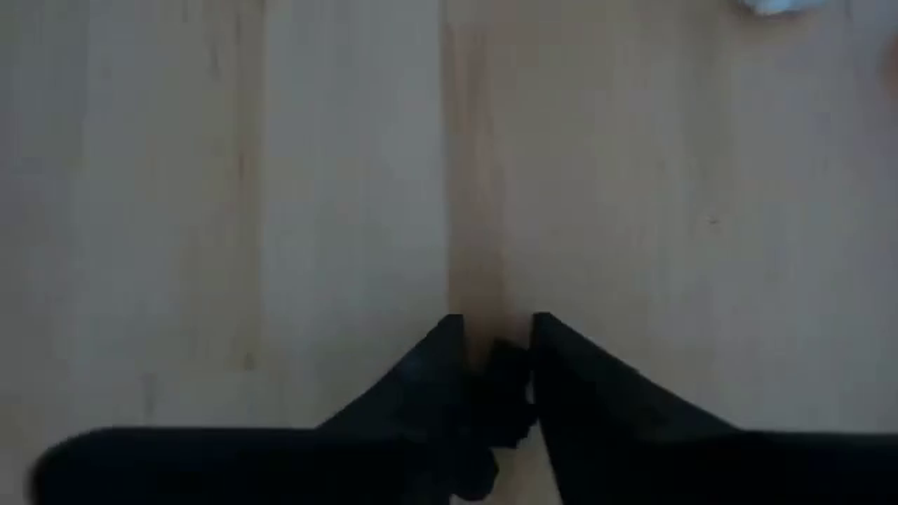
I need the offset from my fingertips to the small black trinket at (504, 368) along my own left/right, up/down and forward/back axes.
Right by 0.1 centimetres, down by 0.1 centimetres, back by 1.3 centimetres.
